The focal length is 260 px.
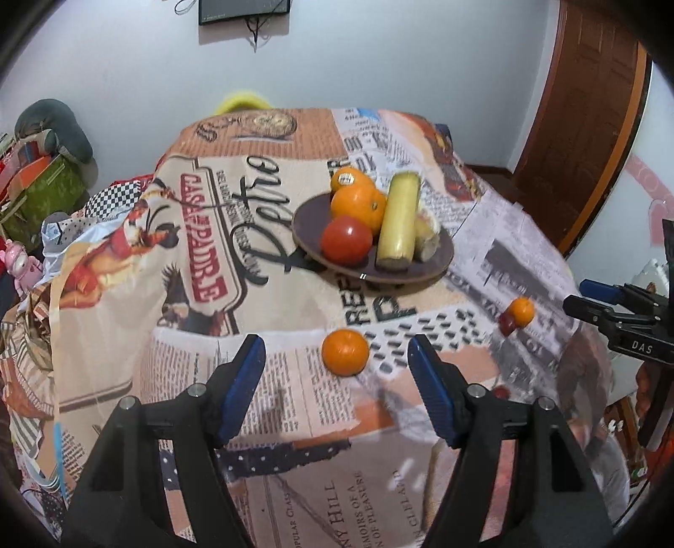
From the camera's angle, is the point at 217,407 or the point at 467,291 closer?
the point at 217,407

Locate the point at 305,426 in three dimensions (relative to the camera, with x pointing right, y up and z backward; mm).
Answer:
(-24, -115, -167)

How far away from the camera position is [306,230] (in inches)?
11.30

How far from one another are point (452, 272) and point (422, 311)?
0.250ft

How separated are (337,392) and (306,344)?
5.0 cm

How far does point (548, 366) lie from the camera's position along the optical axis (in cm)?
20.6

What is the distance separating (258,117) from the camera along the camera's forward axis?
47.7cm

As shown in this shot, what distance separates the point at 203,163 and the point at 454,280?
427 mm

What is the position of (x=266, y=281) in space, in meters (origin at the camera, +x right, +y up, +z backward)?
(-0.071, -0.010, -0.250)

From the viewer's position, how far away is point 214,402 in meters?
0.068

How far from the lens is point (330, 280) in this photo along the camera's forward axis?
0.862 ft

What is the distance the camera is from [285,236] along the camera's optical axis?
0.978 ft

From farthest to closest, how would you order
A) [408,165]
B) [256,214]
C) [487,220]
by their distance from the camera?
[408,165]
[487,220]
[256,214]

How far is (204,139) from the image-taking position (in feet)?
1.304

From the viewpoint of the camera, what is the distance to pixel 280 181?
38.8 cm

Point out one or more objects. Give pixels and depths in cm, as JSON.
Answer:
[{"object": "tablecloth", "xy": [127, 261], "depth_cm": 21.4}, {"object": "fruit plate", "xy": [438, 257], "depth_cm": 27.7}]

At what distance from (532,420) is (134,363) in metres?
0.284

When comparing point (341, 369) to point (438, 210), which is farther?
point (438, 210)
